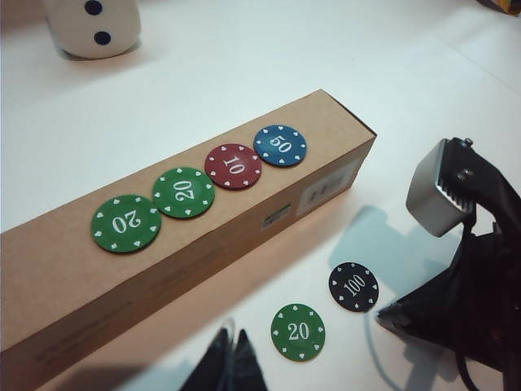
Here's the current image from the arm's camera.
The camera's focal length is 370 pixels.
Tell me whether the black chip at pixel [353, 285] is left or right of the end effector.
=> Right.
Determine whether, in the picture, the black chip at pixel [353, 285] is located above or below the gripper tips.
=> Above.
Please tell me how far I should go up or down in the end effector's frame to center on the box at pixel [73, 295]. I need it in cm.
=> 6.0 cm down.
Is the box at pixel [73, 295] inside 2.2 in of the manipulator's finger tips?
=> Nope
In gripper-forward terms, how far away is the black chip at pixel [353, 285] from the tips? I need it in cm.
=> 15.4 cm forward.
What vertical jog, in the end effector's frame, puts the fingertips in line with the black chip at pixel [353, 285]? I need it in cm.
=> 12.0 cm down.
